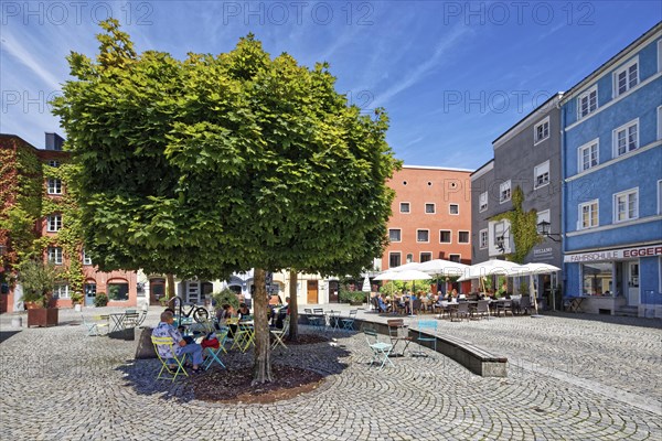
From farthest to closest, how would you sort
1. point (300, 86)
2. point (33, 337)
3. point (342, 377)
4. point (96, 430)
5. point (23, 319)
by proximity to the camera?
point (23, 319) → point (33, 337) → point (342, 377) → point (300, 86) → point (96, 430)

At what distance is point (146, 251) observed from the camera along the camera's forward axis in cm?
730

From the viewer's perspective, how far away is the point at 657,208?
65.9ft

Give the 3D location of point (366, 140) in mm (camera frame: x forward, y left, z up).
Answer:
(7531, -629, 1404)

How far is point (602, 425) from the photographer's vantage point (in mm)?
6094

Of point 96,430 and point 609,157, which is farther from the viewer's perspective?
point 609,157

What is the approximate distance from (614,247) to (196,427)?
77.7 feet

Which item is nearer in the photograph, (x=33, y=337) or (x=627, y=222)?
(x=33, y=337)

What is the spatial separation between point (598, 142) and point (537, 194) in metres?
6.08

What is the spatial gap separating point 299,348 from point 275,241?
264 inches

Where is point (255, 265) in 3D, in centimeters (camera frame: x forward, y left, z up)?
(758, 134, -79)

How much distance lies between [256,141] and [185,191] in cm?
134

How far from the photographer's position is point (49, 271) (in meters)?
21.3

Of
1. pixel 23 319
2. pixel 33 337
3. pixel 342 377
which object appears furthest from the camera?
pixel 23 319

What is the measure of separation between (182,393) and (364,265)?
6281 millimetres

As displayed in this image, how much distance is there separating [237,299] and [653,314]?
989 inches

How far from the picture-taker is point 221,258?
6.90 m

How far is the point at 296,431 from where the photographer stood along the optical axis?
5938 mm

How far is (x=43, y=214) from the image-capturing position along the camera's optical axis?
119 ft

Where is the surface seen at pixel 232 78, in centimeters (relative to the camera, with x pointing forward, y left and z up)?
(749, 172, 247)

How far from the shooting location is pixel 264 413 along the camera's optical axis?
21.8 feet

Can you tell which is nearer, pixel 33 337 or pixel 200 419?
pixel 200 419

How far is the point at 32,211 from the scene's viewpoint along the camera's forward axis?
116ft
